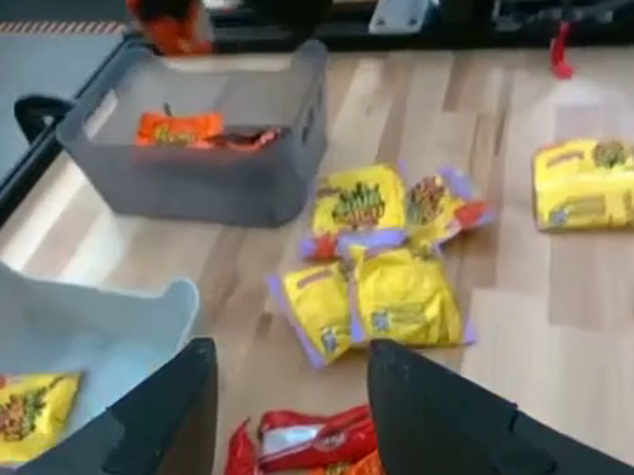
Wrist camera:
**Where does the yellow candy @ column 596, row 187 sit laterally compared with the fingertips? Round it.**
right: 22 cm

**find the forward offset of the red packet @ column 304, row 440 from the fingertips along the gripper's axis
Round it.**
16 cm

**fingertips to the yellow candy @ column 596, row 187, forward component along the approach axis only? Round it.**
27 cm

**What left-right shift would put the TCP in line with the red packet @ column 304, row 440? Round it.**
right: 2 cm

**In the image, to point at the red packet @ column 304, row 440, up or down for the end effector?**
down

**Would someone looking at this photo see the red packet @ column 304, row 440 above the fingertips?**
no

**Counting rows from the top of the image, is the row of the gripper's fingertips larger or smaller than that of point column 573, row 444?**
smaller

